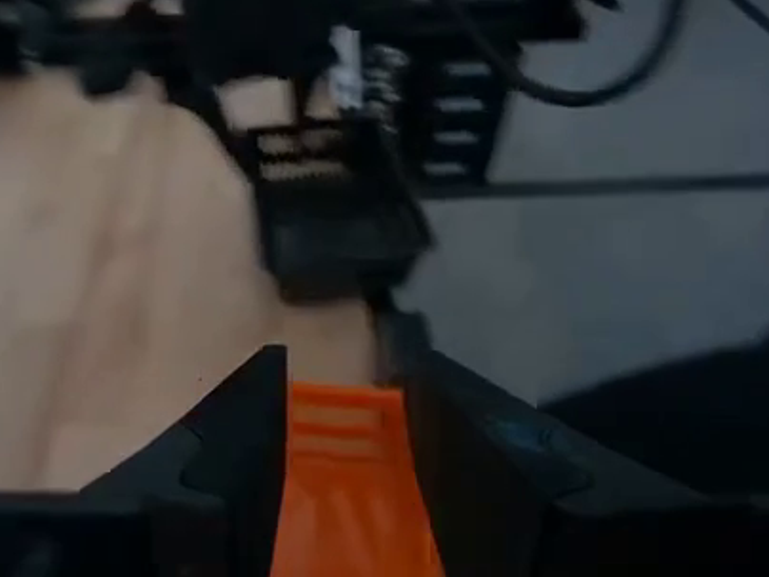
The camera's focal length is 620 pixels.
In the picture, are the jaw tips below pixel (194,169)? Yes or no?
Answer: Yes
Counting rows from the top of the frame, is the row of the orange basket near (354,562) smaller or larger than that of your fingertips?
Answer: Larger
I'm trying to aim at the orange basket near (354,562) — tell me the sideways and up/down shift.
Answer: 1.9 cm right, 19.3 cm down
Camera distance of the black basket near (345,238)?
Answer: 49.1 cm
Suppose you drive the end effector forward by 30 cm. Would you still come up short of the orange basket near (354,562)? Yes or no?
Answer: No
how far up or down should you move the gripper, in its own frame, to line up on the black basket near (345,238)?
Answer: 8.7 cm down
